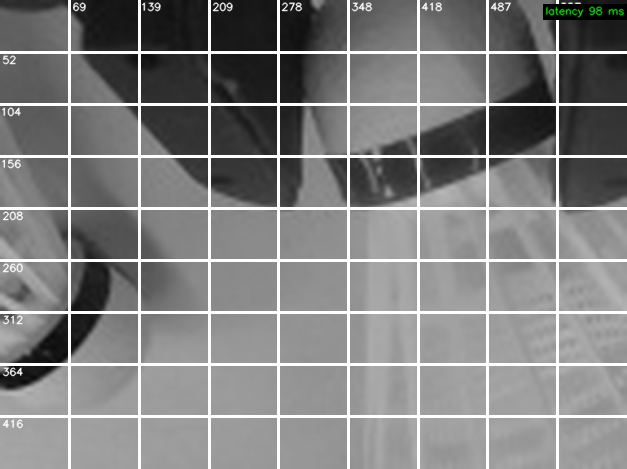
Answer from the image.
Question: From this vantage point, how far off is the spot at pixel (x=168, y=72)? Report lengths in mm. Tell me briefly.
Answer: 77 millimeters, roughly.

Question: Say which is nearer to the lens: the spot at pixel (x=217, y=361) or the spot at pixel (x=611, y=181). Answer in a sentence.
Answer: The closer one is the spot at pixel (x=611, y=181).

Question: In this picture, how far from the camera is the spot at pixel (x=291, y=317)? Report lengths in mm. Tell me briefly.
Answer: 183 millimeters from the camera.

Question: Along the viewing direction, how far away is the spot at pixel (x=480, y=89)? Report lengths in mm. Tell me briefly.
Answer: About 86 millimeters from the camera.

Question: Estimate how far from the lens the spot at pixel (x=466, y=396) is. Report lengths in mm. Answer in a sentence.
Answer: The camera is 96 millimeters from the spot at pixel (x=466, y=396).

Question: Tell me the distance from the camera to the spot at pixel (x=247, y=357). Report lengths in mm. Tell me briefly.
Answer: About 191 millimeters.

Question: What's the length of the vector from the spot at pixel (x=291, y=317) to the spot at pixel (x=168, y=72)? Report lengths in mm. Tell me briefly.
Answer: approx 109 millimeters

